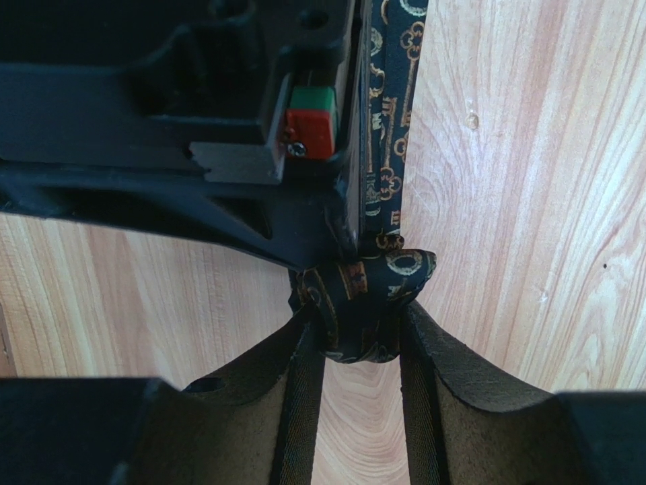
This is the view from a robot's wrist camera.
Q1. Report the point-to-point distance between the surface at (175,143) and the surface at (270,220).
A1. 4.4 cm

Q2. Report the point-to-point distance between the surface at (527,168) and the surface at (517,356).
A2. 8.0 cm

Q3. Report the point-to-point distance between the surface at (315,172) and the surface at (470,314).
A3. 12.2 cm

